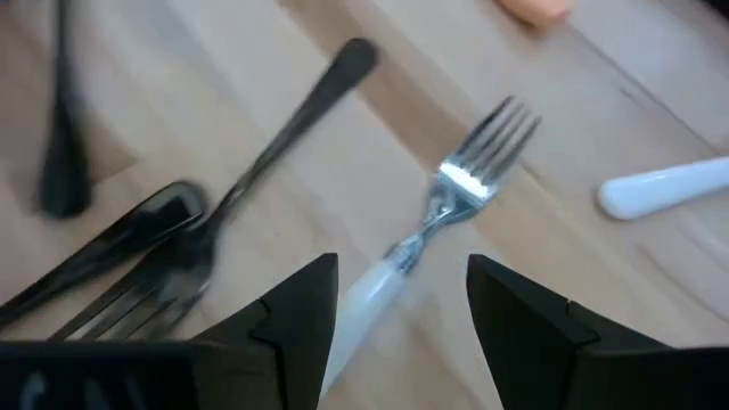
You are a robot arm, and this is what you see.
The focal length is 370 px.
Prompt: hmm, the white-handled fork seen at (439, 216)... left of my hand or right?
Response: Right.

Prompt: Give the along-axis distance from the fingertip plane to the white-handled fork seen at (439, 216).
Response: 44mm.

